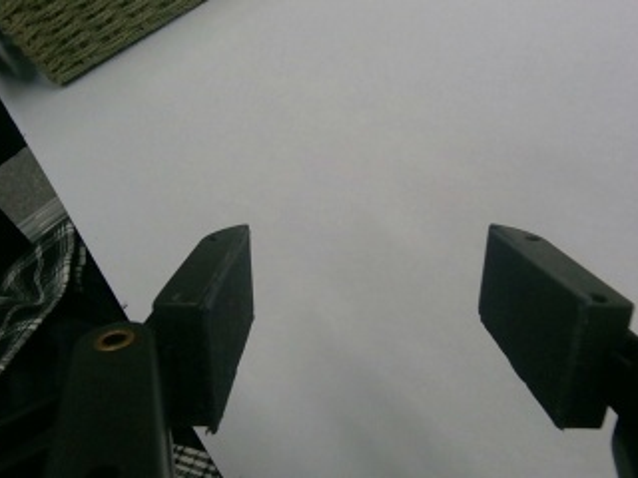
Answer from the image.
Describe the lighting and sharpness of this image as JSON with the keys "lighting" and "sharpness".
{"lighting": "dim", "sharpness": "slightly soft"}
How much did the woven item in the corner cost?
Can't tell from the photo.
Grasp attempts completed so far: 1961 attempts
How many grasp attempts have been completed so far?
So far, 1961 grasp attempts have been completed.
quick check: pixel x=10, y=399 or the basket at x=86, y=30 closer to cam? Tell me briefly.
Pixel x=10, y=399.
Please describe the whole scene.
A dark two-fingered gripper is open above a plain white surface. Part of a woven, tan-green item shows at the upper left. Past the surface's edge on the left there is dark material and some black and white checked fabric.
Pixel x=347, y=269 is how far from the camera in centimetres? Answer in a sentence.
That's 22.2 cm.
